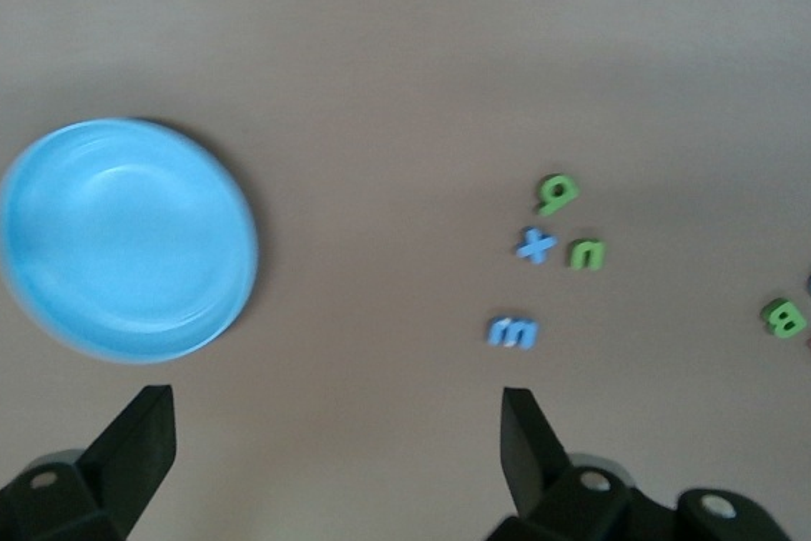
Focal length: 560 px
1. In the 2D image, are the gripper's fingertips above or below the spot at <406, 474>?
above
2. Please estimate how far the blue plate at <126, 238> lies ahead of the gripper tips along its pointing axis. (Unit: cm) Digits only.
28.5
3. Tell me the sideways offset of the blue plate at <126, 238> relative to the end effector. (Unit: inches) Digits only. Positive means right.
-7.4
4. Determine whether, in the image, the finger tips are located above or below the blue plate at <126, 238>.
below
